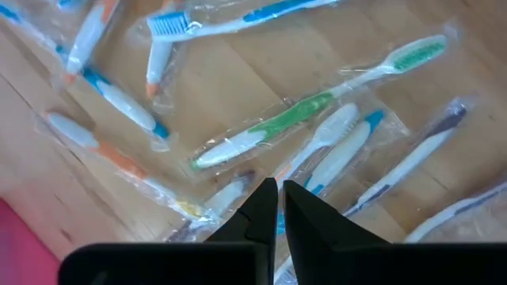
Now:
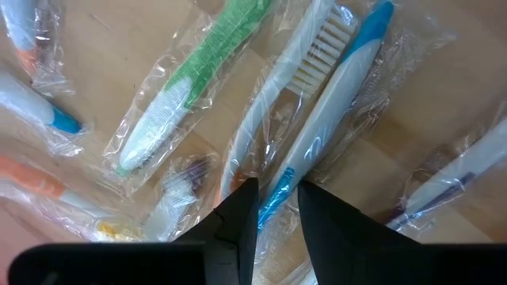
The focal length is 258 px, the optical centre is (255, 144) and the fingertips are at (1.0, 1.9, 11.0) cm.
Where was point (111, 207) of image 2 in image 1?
[179, 189]
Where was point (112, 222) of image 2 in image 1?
[180, 201]
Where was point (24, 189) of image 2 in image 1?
[122, 171]
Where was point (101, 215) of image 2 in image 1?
[173, 193]
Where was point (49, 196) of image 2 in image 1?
[135, 176]
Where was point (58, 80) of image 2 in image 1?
[166, 105]
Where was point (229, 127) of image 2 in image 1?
[279, 159]
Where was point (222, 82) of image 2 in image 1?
[283, 137]
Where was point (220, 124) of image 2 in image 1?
[272, 157]
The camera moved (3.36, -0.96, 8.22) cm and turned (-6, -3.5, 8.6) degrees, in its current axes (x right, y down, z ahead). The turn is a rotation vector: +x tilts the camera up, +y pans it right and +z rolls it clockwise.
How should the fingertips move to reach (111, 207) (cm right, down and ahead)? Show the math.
Match in image 1: (179, 189)
Lens distortion: small
With the camera's turn undone = (179, 189) rotated by (6, 3.5, -8.6) degrees = (202, 171)
Disparity in x = 202 - 111 = 91 px
Pixels from centre = 202 - 255 = -53 px
Depth = (focal length * move right - pixels from centre * move ahead) / disparity = (258 * 3.36 - (-53) * 8.22) / 91 = (866.88 - (-435.66)) / 91 = 1302.54 / 91 = 14.3 cm
Right of the camera = (x - centre x) * depth / focal length = (111 - 255) * 14.3 / 258 = -8.0 cm
Down from the camera = (y - centre y) * depth / focal length = (207 - 144) * 14.3 / 258 = 3.5 cm
Offset = (right, down, depth) - fingertips = (-8.0, 3.5, 14.3) - (1.0, 1.9, 11.0) = (-9.0, 1.6, 3.3) cm
Between the fingers? no
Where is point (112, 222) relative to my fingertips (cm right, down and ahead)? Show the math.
Match in image 1: (180, 201)
Lens distortion: small
With the camera's turn undone = (180, 201) rotated by (6, 3.5, -8.6) degrees = (205, 182)
Disparity in x = 205 - 112 = 93 px
Pixels from centre = 205 - 255 = -50 px
Depth = (focal length * move right - pixels from centre * move ahead) / disparity = (258 * 3.36 - (-50) * 8.22) / 93 = (866.88 - (-411)) / 93 = 1277.88 / 93 = 13.7 cm
Right of the camera = (x - centre x) * depth / focal length = (112 - 255) * 13.7 / 258 = -7.6 cm
Down from the camera = (y - centre y) * depth / focal length = (222 - 144) * 13.7 / 258 = 4.1 cm
Offset = (right, down, depth) - fingertips = (-7.6, 4.1, 13.7) - (1.0, 1.9, 11.0) = (-8.6, 2.2, 2.7) cm
Between the fingers? no
